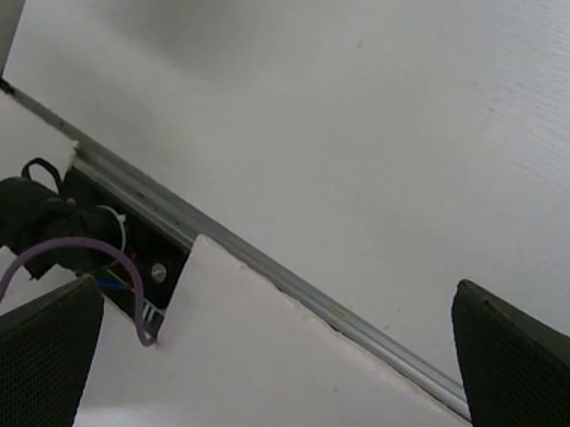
Out of the spot at pixel <44, 113> and the spot at pixel <400, 199>, which is closer in? Answer in a sentence.
Answer:
Pretty sure it's the spot at pixel <400, 199>.
Camera distance of the spot at pixel <481, 135> in metres? Answer in a sentence.
Answer:
I'd estimate 0.444 meters.
I'd like to know how much farther the spot at pixel <112, 346> is than the spot at pixel <392, 260> from where the camera is. Report lengths in metres. Tell me briefly.
Answer:
Roughly 0.166 meters.
How far into the scene is the spot at pixel <498, 91>, counting from the camera in metres? Tell me briefly.
Answer:
Depth: 0.438 meters.
i need the depth for the spot at pixel <175, 88>
Report lengths in metres. Answer in a sentence.
Answer:
The spot at pixel <175, 88> sits about 0.606 meters away.
I'm wondering how far the spot at pixel <481, 135> is from the spot at pixel <44, 113>. Report lengths in metres. Tell me briefly.
Answer:
About 0.525 meters.
